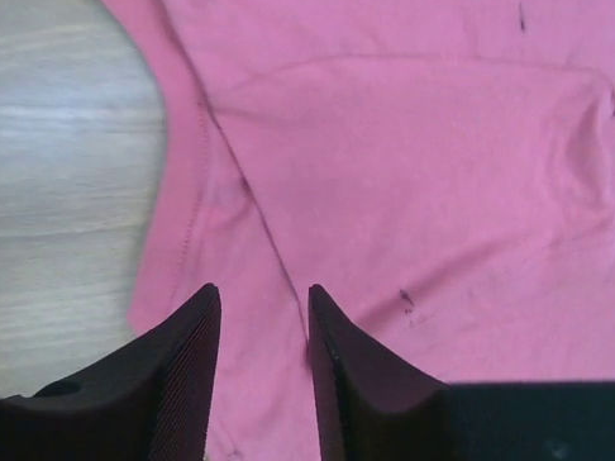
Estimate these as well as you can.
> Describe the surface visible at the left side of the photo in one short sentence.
It is a light greyish surface with a wood-grain look.
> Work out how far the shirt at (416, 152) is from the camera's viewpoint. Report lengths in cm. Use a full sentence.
In this image, the depth of the shirt at (416, 152) is roughly 26.0 centimeters.
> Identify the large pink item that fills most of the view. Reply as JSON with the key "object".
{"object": "piece of fabric, possibly a garment"}
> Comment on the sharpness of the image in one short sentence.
The image is somewhat soft and blurry, with little fine detail.
